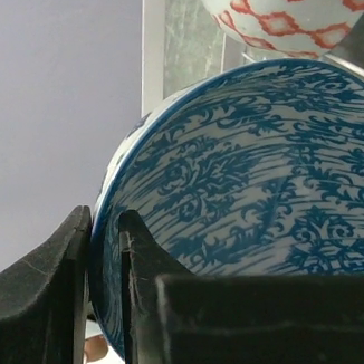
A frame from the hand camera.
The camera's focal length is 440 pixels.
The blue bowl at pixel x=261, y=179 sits 71mm from the gripper's fingertips.
